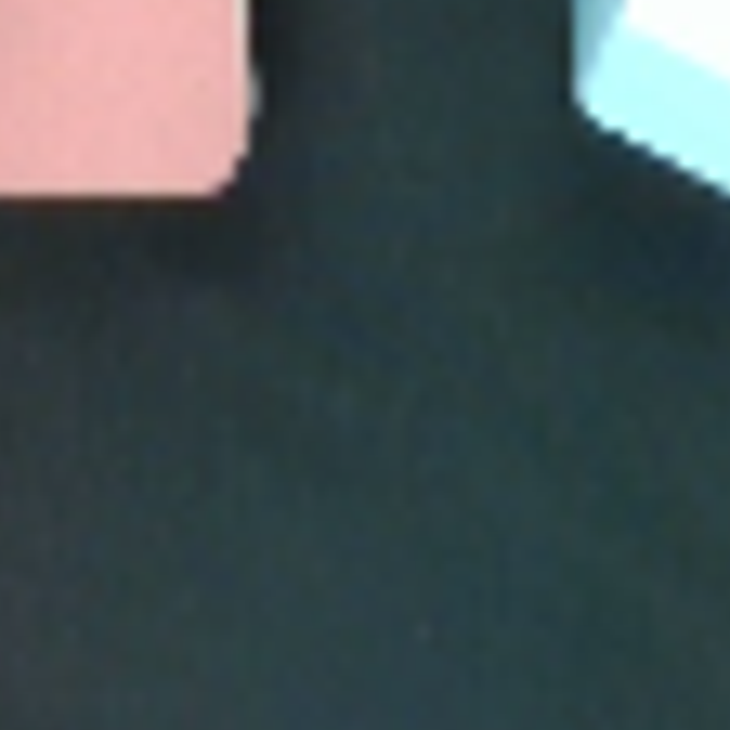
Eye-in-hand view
Determine the distance from the spot at pixel x=319, y=241 to the spot at pixel x=671, y=593. (in millimetres) Number only. Answer: 95
Less than 500 millimetres between the lens and the spot at pixel x=671, y=593? (Y/N) Answer: Y
In three-dimensional space, how far apart are the spot at pixel x=423, y=606 and the spot at pixel x=32, y=449? (in millimetres) Number only. Answer: 86
In this picture, how far from the camera is the spot at pixel x=97, y=423? (in millimetres) Number only. Answer: 339
